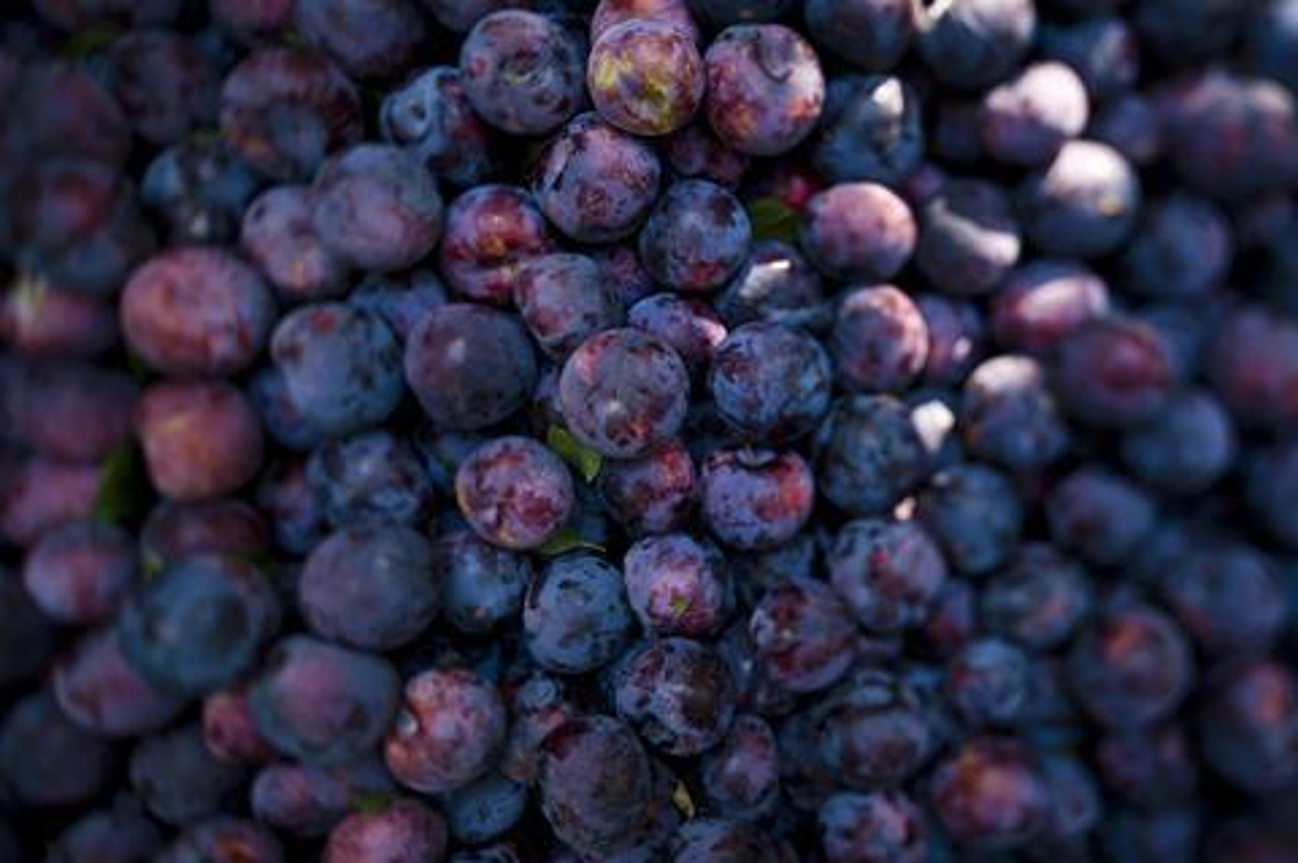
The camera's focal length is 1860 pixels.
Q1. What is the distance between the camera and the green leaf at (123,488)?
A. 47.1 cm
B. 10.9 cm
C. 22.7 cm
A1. A.

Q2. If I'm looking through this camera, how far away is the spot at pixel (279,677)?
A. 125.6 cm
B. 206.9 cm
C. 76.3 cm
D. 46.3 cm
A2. D.

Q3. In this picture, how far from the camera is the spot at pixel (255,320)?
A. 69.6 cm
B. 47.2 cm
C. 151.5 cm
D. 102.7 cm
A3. B.

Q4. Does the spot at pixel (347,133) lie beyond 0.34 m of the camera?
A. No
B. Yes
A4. B.

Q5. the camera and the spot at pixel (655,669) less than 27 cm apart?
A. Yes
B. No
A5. B.

